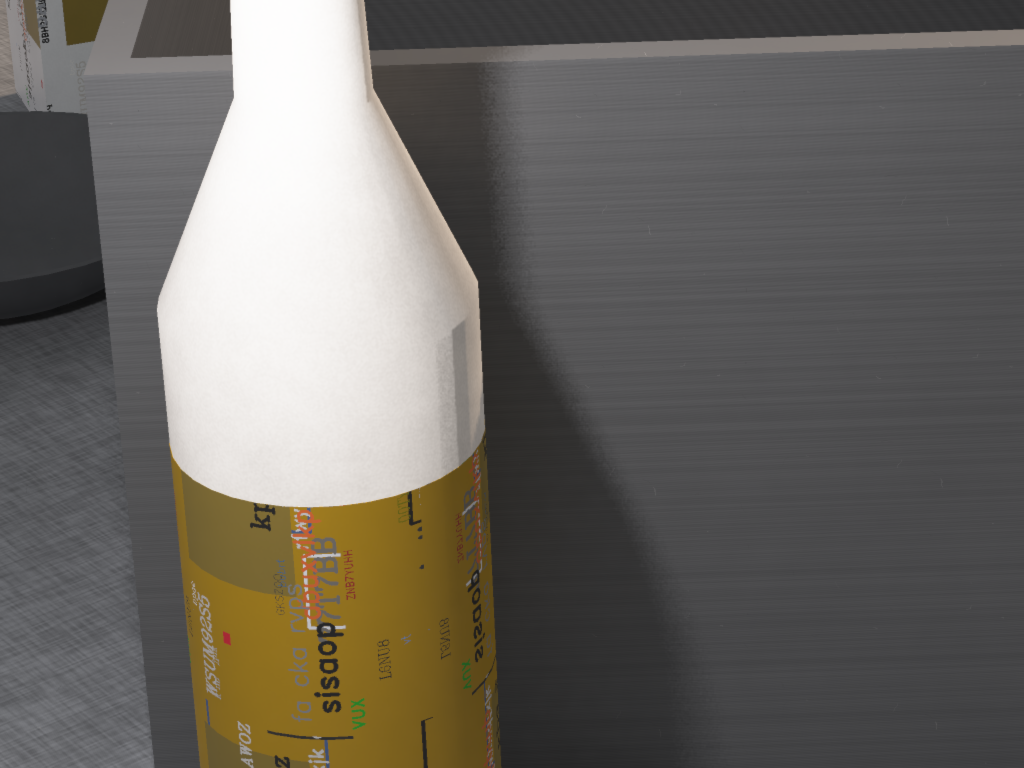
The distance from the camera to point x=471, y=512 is 0.799 m.
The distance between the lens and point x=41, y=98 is 1.366 m.
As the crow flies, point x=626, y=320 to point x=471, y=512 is 0.087 m.
